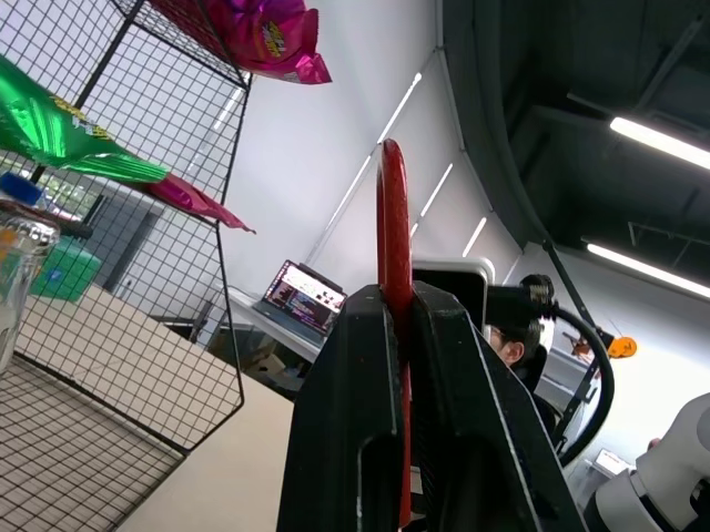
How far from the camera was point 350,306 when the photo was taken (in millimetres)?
79

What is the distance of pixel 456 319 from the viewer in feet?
0.239

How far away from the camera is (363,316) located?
0.247 ft

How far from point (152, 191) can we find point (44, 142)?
103 mm

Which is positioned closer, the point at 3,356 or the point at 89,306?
the point at 3,356

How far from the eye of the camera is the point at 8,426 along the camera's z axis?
334 millimetres

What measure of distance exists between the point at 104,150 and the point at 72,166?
0.65 inches

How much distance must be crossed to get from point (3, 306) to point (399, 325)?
197 mm

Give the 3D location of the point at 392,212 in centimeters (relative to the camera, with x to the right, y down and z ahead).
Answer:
(0.7, -1.1, 8.7)

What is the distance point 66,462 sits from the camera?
331 mm

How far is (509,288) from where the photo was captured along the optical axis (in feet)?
0.637

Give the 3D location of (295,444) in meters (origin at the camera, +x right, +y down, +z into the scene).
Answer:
(-0.009, 0.025, 0.062)

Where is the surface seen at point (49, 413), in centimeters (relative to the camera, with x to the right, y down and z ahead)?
(-26.8, 12.7, 37.6)

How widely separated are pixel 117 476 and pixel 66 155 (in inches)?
10.72

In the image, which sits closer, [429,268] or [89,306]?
[429,268]

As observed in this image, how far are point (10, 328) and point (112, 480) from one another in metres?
0.200

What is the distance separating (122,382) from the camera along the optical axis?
489 millimetres

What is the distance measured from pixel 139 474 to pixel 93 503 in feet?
0.181

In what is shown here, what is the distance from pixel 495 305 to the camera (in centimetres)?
19.4

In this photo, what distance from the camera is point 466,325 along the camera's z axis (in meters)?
0.072
